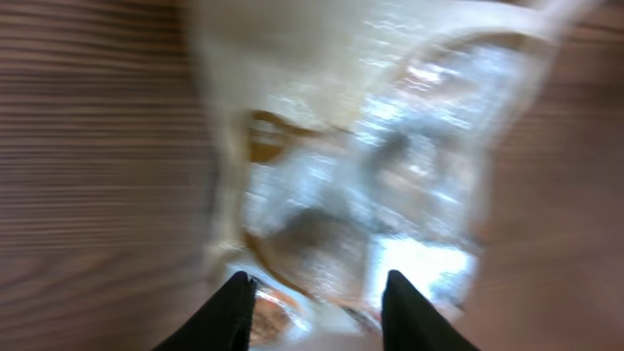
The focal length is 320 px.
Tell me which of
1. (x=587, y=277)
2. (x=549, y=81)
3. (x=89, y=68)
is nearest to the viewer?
(x=89, y=68)

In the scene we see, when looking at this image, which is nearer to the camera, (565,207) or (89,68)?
(89,68)

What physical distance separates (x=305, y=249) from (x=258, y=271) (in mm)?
30

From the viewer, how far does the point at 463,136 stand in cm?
15.2

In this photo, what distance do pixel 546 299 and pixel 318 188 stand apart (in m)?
0.200

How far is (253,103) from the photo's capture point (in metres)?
0.132

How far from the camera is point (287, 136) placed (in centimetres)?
14.1

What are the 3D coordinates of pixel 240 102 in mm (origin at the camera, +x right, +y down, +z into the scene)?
(-30, -31, 131)

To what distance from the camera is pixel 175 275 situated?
6.88 inches

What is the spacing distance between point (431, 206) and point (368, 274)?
2.13 inches

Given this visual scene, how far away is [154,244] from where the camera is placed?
16.3cm

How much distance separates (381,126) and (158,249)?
0.423 feet

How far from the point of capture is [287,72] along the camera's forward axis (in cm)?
12.7

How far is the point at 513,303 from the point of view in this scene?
0.225m

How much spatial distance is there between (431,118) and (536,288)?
164mm

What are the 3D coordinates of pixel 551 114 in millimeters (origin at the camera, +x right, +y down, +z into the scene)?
(115, -30, 151)

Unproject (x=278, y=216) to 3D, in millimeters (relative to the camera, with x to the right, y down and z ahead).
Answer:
(-18, 21, 163)

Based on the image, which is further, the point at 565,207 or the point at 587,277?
the point at 587,277

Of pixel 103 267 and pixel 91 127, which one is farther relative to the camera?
pixel 103 267

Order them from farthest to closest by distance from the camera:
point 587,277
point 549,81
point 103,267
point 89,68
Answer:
point 587,277 > point 103,267 > point 549,81 > point 89,68

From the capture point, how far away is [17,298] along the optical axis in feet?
0.558

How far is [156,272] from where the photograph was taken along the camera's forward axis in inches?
6.78

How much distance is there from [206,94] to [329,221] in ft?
0.284
